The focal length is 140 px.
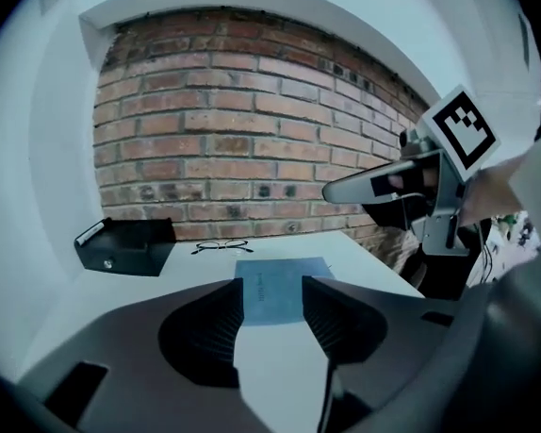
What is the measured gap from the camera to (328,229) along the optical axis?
19.76 inches

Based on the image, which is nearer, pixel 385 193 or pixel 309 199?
pixel 385 193

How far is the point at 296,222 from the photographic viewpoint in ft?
1.49

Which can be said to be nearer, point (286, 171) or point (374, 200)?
point (374, 200)

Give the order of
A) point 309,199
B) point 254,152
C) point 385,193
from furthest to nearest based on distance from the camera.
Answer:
point 309,199, point 254,152, point 385,193

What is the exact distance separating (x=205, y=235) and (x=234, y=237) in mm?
83

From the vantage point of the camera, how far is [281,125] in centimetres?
33.5

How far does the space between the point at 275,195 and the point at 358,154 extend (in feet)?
1.08

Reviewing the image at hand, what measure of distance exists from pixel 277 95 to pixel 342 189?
338mm

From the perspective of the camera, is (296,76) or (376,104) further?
(376,104)

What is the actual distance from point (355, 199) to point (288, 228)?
33.5cm

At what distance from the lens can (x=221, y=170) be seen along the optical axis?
342 mm

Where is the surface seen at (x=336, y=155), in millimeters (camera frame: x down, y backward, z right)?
(-194, -404, 211)

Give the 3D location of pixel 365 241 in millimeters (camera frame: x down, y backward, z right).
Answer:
(124, -596, 445)

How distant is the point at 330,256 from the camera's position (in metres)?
0.37

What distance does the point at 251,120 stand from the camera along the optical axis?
1.028ft

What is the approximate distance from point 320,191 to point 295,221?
0.13 metres

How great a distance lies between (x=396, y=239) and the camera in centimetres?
68.7

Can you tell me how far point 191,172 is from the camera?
324 millimetres

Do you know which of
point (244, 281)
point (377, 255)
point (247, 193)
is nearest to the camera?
point (244, 281)

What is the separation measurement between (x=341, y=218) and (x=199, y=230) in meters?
0.48

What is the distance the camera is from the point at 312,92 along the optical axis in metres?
0.32

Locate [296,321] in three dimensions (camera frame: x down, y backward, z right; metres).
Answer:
(0.171, -0.203, 0.041)
